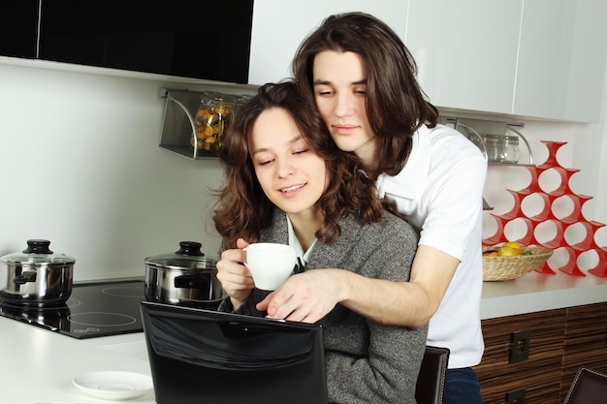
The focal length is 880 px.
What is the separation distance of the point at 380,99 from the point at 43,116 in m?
1.19

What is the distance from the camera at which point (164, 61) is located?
2.15m

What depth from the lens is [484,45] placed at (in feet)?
9.82

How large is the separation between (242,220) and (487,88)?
1.56 m

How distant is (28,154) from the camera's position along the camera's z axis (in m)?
2.41

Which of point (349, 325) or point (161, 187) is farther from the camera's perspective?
point (161, 187)

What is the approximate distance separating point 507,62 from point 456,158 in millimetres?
1514

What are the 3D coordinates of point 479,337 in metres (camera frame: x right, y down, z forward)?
(0.38, 0.29, 1.90)

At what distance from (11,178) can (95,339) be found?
0.64 m

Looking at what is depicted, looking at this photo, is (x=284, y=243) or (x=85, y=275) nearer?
(x=284, y=243)

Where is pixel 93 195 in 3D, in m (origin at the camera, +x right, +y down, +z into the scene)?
(-0.61, -0.02, 2.56)

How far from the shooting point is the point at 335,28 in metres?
1.67

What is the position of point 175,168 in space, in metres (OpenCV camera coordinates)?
(-0.40, -0.11, 2.74)

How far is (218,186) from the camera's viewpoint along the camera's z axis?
289cm

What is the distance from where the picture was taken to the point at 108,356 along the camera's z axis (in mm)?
1708

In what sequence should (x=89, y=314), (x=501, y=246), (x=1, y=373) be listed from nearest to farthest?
1. (x=1, y=373)
2. (x=89, y=314)
3. (x=501, y=246)

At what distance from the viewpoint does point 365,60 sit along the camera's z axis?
162 centimetres

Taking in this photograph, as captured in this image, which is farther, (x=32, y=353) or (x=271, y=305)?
(x=32, y=353)

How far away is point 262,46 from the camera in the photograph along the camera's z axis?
94.0 inches

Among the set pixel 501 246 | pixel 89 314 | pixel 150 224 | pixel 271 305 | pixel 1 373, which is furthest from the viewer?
pixel 501 246

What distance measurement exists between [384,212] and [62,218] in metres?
1.20

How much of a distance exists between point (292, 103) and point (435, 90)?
130cm

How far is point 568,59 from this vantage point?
335 cm
